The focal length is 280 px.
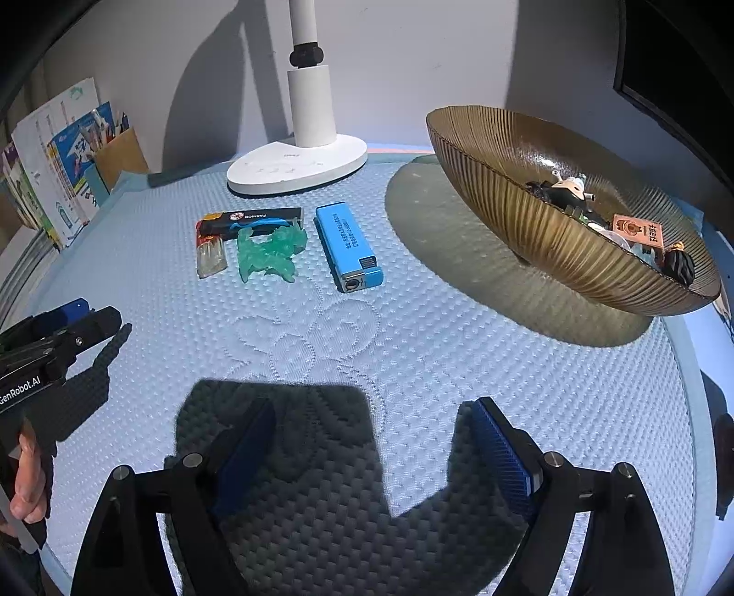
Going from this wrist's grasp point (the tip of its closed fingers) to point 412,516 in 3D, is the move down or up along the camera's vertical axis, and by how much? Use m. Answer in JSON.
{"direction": "down", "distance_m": 0.040}

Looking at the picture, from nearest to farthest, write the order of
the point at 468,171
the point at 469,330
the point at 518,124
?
the point at 468,171 < the point at 469,330 < the point at 518,124

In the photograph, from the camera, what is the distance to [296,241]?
6.64 inches

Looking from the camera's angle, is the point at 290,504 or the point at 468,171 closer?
the point at 290,504

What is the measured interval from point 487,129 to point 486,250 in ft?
0.530

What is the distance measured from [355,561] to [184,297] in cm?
18.5

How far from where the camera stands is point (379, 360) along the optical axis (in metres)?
0.135

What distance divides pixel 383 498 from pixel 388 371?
0.191ft

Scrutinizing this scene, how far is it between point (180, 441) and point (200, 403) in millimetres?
23

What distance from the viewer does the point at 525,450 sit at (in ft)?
0.241

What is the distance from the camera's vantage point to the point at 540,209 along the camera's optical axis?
9.5 cm

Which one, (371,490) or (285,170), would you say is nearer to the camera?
(371,490)

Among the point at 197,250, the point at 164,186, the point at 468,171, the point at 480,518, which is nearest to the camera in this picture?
the point at 480,518

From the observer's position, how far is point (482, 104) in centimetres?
25.2

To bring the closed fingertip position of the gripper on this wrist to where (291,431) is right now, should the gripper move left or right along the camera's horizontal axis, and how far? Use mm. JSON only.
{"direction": "left", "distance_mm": 35}

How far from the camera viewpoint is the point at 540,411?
11.4 cm

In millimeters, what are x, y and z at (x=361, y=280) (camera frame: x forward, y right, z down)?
(156, -5, -24)

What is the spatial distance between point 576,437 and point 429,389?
8.2cm

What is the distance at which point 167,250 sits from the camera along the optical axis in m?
0.200

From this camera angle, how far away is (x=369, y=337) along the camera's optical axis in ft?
0.468

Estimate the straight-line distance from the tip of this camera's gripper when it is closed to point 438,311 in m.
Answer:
0.060

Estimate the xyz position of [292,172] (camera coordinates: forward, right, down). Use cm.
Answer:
(22.7, -7.1, -14.0)

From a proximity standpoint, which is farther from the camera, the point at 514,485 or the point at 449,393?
the point at 449,393

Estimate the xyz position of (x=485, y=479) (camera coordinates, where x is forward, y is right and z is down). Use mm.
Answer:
(99, 48, 65)

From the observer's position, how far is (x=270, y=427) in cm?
10.6

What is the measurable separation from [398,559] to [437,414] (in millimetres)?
66

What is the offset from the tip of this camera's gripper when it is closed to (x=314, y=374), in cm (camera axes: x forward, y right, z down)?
(0.2, -2.8, -1.3)
